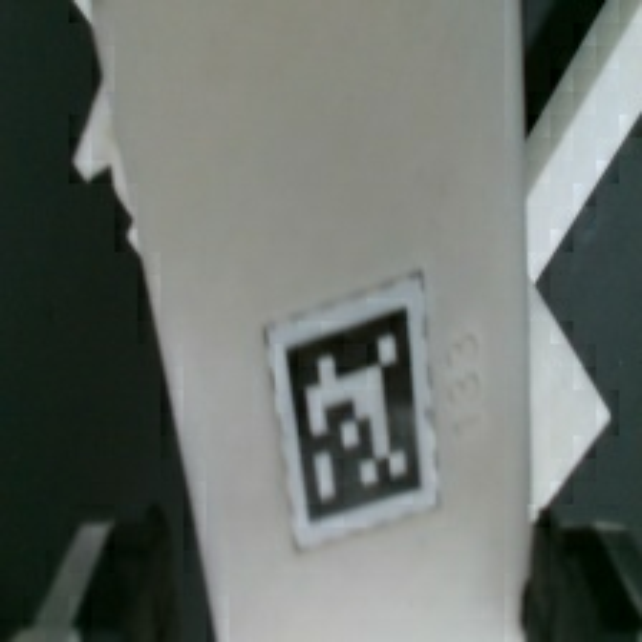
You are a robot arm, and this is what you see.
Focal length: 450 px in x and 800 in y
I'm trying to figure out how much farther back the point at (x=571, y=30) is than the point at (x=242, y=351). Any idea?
about 13.7 centimetres
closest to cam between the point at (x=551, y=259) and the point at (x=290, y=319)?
the point at (x=290, y=319)
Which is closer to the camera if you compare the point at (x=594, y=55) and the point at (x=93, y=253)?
the point at (x=594, y=55)
